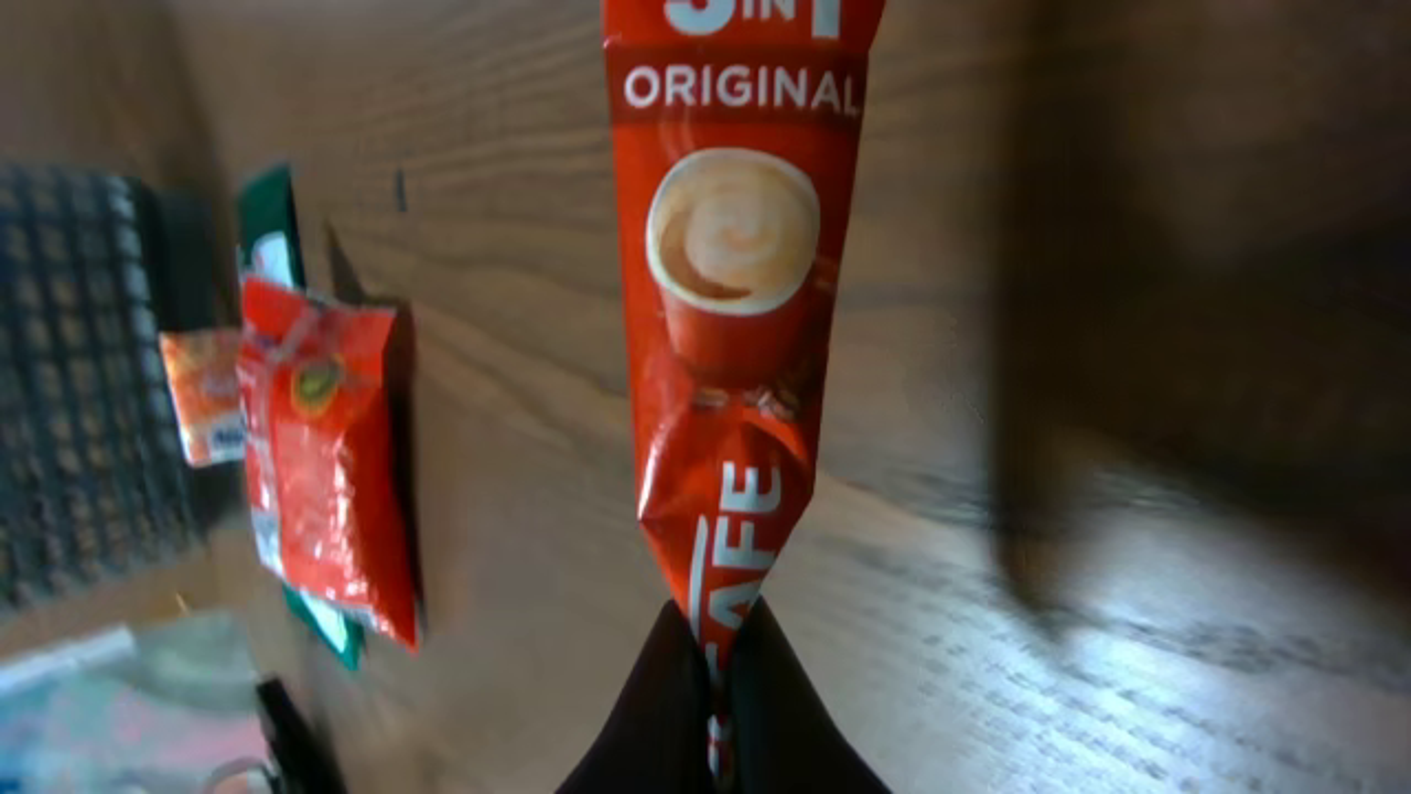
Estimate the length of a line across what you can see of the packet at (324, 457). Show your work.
Physical size: about 13.7 cm
Endpoints: (314, 303), (334, 605)
Size in pixels = sqrt((334 - 314)^2 + (605 - 303)^2) = 303 px
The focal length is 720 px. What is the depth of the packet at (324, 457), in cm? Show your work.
Distance = focal length * physical size / size in pixels = 720 * 13.7 / 303 = 32.6 cm
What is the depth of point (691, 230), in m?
0.070
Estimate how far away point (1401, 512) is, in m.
0.078
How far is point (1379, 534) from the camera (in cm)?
8.0
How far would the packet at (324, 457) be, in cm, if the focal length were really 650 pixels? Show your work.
Distance = focal length * physical size / size in pixels = 650 * 13.7 / 303 = 29.4 cm
